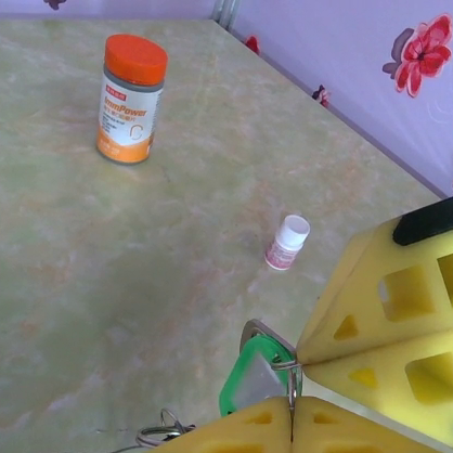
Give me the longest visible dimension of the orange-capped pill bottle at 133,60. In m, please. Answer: 0.115
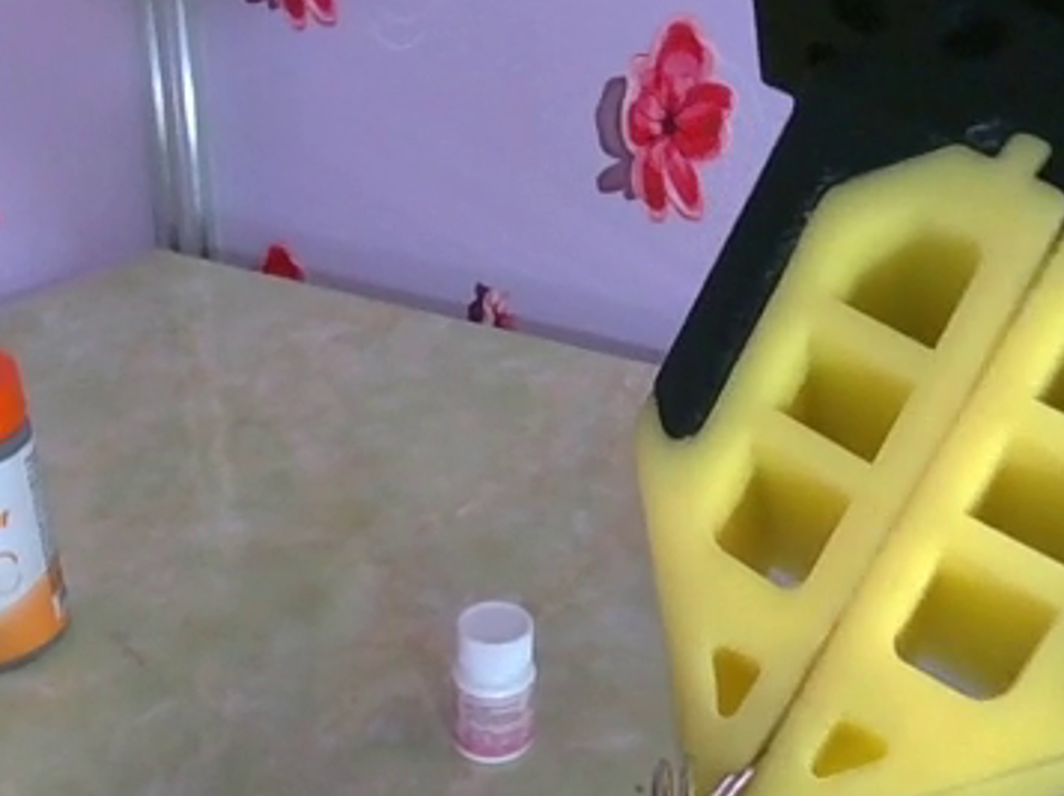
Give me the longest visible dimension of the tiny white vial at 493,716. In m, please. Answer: 0.057
